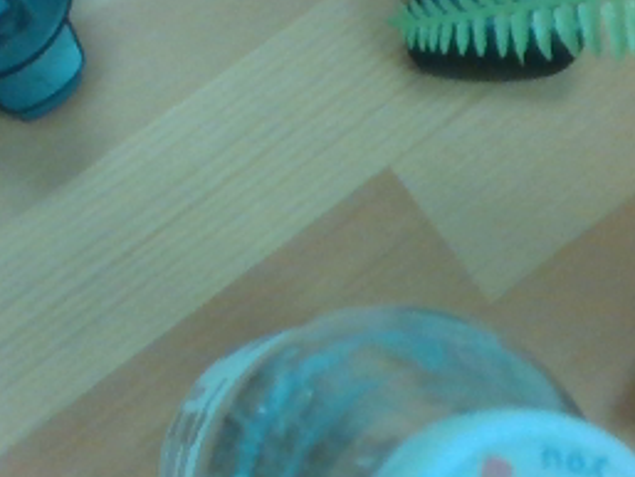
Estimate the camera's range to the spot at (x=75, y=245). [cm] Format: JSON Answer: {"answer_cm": 37.4}
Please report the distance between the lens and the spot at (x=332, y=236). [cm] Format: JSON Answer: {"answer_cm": 38.8}
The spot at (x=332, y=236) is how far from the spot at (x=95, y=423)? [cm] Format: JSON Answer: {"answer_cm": 7.7}
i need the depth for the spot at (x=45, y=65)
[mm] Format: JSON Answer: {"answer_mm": 339}
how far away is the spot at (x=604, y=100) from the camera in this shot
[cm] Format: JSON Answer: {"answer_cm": 40.8}
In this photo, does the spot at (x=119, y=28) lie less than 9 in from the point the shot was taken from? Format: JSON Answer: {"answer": false}
